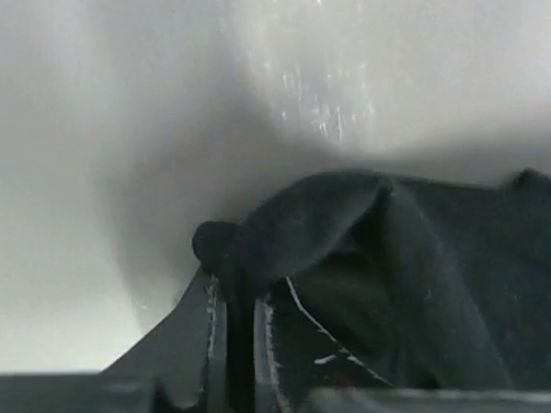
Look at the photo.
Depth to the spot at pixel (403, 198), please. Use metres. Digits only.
0.159
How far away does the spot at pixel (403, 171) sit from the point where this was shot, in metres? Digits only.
0.161
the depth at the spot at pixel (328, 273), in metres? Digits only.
0.158
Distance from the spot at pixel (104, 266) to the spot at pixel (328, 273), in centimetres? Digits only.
5.8
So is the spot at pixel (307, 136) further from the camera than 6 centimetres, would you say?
yes
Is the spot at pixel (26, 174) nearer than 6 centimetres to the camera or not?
no
